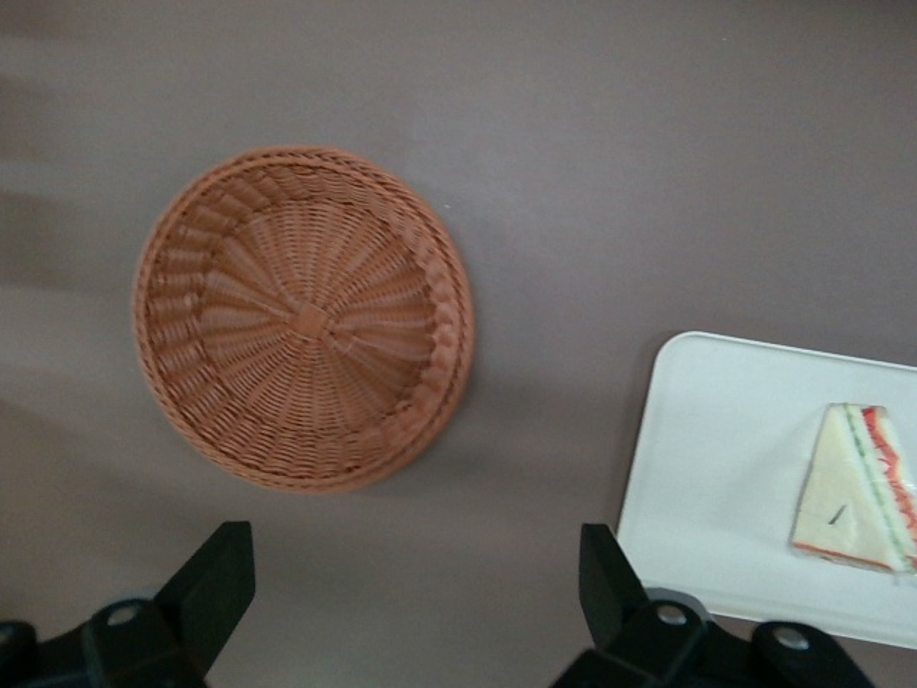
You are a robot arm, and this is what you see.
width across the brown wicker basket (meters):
0.29
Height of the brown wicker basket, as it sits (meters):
0.06
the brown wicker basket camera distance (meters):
0.51
